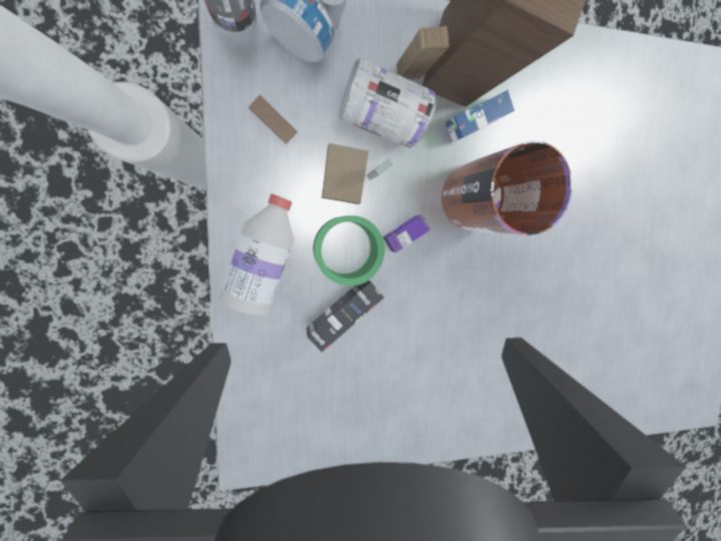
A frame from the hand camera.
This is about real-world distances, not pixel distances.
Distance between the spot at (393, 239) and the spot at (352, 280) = 8 cm
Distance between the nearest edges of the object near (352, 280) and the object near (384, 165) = 6 cm
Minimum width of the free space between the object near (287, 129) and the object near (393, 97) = 6 cm
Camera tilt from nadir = 14 deg
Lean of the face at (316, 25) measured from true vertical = 51 deg
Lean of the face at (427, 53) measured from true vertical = 0 deg
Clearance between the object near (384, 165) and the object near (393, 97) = 3 cm
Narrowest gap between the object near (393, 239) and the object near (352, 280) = 1 cm
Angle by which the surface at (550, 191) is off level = 90 deg
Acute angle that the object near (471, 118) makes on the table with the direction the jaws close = 26 deg
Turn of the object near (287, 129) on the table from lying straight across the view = 43 deg
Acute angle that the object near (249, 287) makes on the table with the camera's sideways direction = 69 deg
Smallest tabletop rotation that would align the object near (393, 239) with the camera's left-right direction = 32 deg
